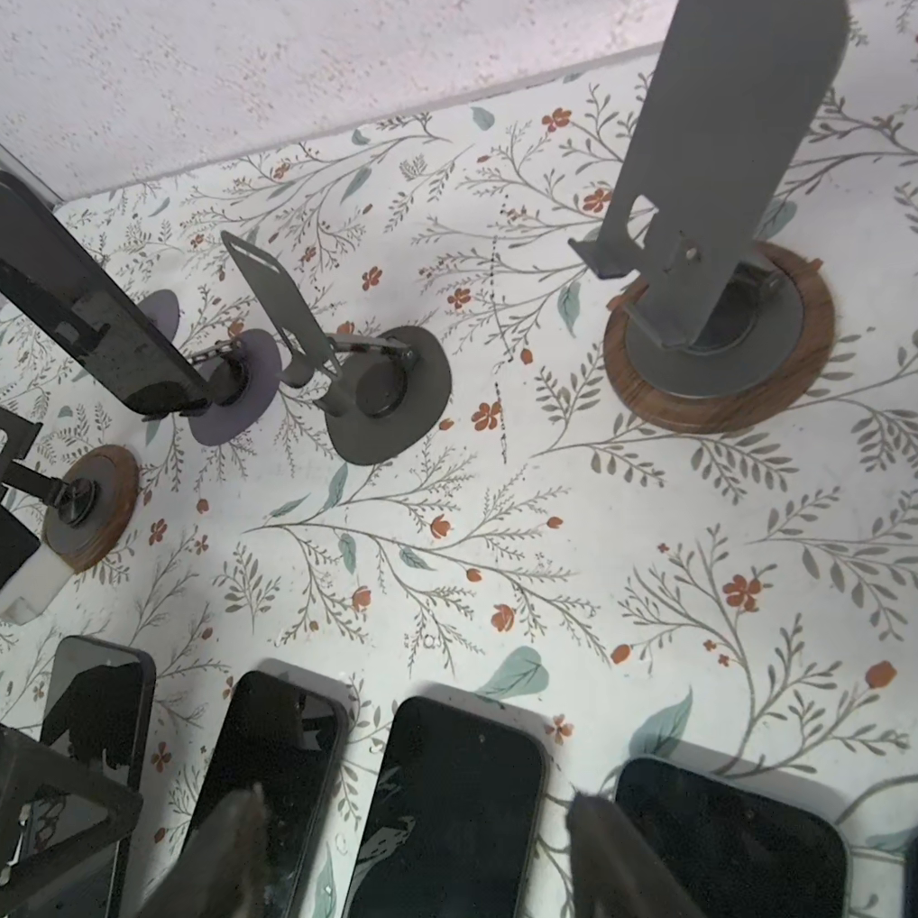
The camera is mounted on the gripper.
Give the lateral move that would center the gripper on the black phone at <757, 858>. Give it in centimetres.
=> 11.1 cm right.
Figure out if the end effector must move up or down in its own image frame to point at the black phone at <757, 858>.
=> Down.
What's the remaining forward stroke to the black phone at <757, 858>, in centimetres?
=> 6.0 cm.
